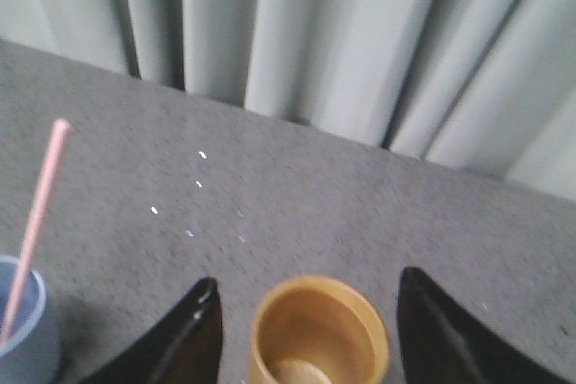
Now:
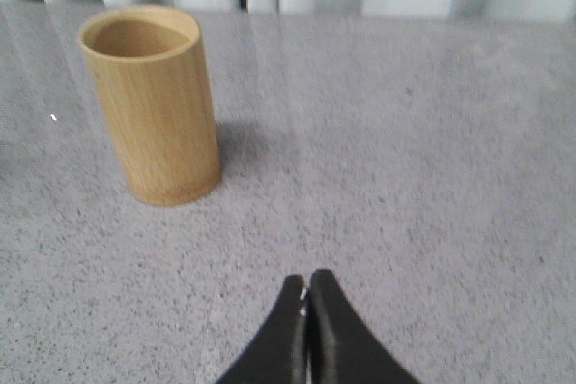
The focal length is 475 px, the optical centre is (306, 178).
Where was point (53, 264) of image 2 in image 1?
out of view
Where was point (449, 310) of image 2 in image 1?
out of view
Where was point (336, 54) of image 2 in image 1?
[485, 244]
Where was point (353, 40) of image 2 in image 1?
[504, 223]
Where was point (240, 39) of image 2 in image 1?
[379, 193]
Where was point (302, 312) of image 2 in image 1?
on the gripper
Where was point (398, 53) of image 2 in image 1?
[556, 259]
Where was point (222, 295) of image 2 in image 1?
out of view
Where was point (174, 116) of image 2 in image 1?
out of view
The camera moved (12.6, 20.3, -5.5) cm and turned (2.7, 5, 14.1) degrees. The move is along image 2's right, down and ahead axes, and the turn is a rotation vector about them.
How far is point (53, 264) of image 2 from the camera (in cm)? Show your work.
Same point in image 1: out of view, so can't triangulate
Depth ≈ 33.7 cm
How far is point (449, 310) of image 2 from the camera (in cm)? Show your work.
Same point in image 1: out of view, so can't triangulate
Depth ≈ 31.7 cm
